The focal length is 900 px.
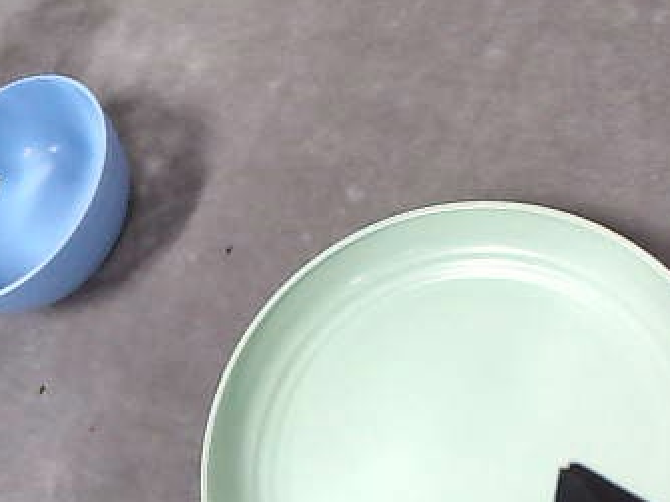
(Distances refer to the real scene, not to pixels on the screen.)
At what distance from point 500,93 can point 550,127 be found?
3.1 cm

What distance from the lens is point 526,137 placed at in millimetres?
409

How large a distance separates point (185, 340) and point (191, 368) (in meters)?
0.016

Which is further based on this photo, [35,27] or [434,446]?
[35,27]

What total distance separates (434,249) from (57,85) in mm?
231

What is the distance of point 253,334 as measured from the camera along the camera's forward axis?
0.381 metres

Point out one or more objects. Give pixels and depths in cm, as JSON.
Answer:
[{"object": "bowl", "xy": [47, 191], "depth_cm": 50.4}, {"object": "plate", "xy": [480, 462], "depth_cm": 34.7}]

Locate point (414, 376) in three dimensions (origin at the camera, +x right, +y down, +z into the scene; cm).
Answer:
(3.2, 5.1, 37.2)

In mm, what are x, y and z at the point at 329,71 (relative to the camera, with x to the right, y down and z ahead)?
(-3, -92, 471)

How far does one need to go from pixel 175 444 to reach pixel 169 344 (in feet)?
0.168

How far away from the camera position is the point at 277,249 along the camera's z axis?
43.2cm

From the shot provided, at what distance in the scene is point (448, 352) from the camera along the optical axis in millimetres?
372

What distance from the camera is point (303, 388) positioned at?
0.384 m

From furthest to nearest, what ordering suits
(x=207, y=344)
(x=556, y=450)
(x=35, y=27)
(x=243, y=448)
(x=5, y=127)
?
(x=35, y=27) > (x=5, y=127) > (x=207, y=344) > (x=243, y=448) > (x=556, y=450)

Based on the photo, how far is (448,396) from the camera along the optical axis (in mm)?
363

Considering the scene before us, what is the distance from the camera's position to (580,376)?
0.348 metres

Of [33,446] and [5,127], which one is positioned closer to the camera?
[33,446]

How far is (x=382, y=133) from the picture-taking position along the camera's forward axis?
440 mm
